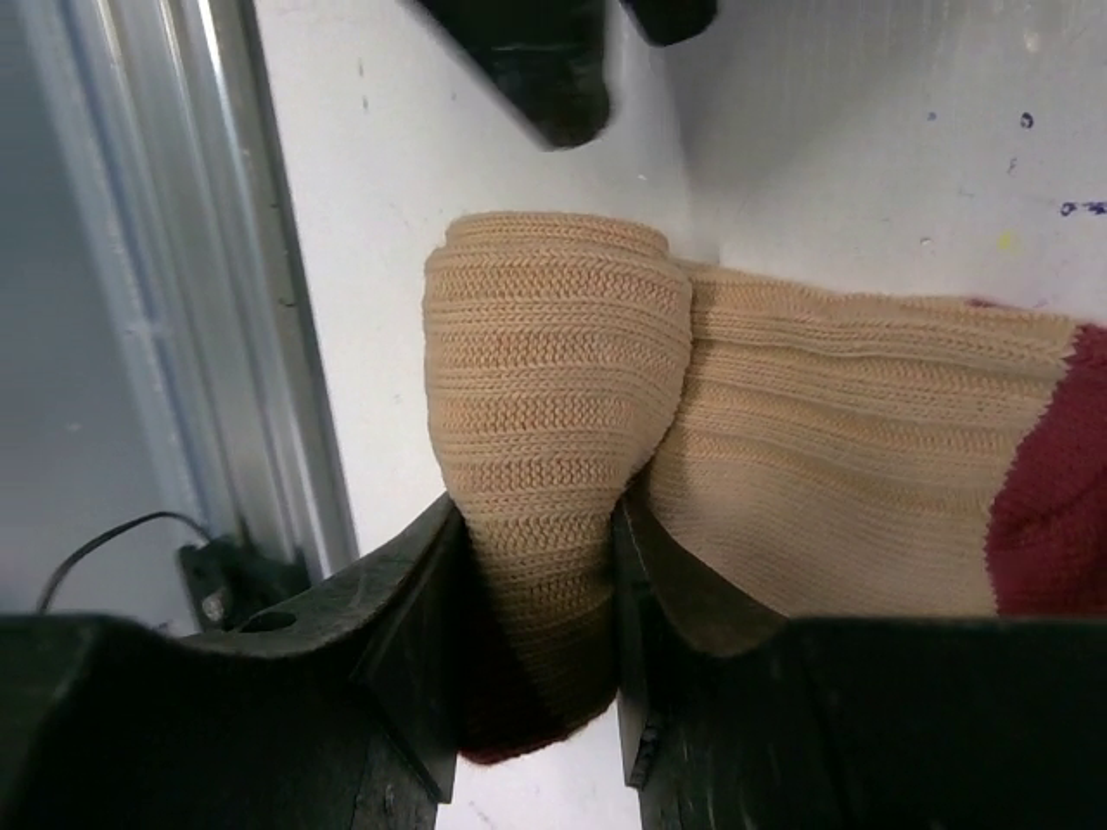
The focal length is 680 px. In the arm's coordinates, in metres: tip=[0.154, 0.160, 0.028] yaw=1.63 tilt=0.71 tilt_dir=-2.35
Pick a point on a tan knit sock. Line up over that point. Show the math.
Tan knit sock: at (559, 338)
Where the gripper would land: (589, 460)
Error right in the image: about 0.018 m (measured in the arm's xy plane; from this camera angle, the point appears left of the landing spot)
Error up in the image: about 0.043 m
Image right, in the arm's axes = (cos(yaw), sin(yaw)) = (cos(1.63), sin(1.63)) = (-0.059, 0.998)
Image up, in the arm's axes = (-sin(yaw), cos(yaw)) = (-0.998, -0.059)
Move = error right * image right + error up * image up = 0.018 * (-0.059, 0.998) + 0.043 * (-0.998, -0.059) = (-0.044, 0.015) m
Target = tip + move = (0.154, 0.160) + (-0.044, 0.015) = (0.110, 0.175) m
Distance to move = sqrt((-0.044)^2 + 0.015^2) = 0.046 m
Lined up before the move (within 0.02 m)? 0.046 >= 0.02, so no
